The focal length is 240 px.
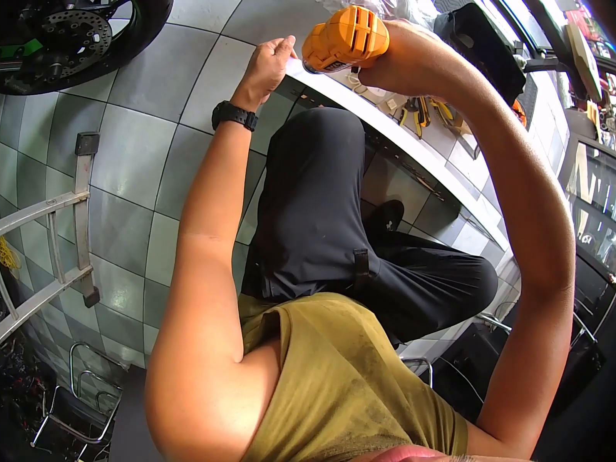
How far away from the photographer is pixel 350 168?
1.163 ft

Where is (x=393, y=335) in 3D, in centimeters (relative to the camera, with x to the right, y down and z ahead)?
(18.9, 22.8, 46.1)

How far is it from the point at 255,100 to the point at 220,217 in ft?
0.591

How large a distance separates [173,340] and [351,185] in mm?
322

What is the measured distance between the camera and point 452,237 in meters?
0.970

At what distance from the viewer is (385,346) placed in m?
0.313

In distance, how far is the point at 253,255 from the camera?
40.7 cm

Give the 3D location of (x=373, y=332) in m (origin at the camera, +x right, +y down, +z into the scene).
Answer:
(0.103, 0.155, 0.332)

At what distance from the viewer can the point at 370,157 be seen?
2.375 ft

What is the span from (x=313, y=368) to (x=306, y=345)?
0.086 feet

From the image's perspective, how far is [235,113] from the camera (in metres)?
0.299

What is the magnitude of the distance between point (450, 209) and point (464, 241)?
246 millimetres

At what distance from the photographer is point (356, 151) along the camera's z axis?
35.5cm

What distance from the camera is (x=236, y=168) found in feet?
1.070

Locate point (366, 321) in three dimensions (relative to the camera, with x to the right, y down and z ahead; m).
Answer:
(0.092, 0.142, 0.345)

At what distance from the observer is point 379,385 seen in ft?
0.652

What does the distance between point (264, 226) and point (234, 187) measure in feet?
0.270
